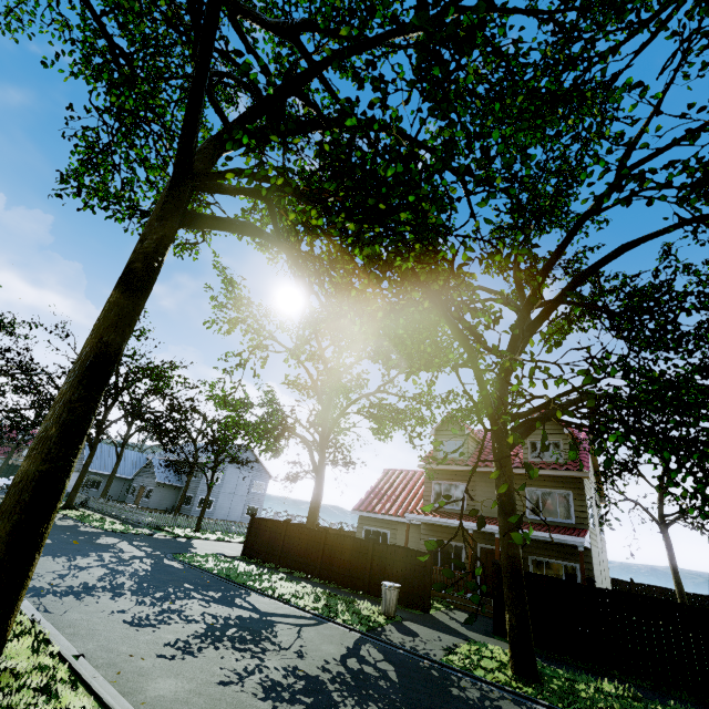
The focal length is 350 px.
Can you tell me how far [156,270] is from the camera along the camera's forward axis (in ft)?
24.2

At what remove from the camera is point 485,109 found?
29.7ft

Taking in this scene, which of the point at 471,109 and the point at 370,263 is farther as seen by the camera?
the point at 471,109

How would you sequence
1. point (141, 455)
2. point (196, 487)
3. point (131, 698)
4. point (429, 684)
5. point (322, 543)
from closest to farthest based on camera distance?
point (131, 698) < point (429, 684) < point (322, 543) < point (196, 487) < point (141, 455)

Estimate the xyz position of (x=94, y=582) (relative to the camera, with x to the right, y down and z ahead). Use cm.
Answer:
(-768, 673, 1048)

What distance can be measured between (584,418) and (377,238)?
337 inches

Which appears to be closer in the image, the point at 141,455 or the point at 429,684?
the point at 429,684

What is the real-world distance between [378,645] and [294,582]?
6.79m

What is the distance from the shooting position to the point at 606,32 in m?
8.61

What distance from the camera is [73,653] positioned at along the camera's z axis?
6.18 metres

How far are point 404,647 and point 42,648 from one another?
7959 mm

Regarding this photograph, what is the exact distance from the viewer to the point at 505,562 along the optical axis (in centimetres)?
970

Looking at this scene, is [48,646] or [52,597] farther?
[52,597]

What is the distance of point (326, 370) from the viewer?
21156 mm

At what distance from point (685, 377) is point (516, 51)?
9.82 meters

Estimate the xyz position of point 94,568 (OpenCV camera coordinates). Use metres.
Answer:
(-8.79, 7.25, 11.99)

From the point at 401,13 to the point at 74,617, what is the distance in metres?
19.8

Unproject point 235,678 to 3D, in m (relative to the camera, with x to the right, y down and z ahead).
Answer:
(-2.09, 5.68, 6.22)

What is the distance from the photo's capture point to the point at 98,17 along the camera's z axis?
10969mm

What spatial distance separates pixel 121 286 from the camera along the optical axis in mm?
6805

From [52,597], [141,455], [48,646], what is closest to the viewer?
[48,646]

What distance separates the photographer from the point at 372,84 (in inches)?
211

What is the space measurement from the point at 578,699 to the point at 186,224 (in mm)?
13726
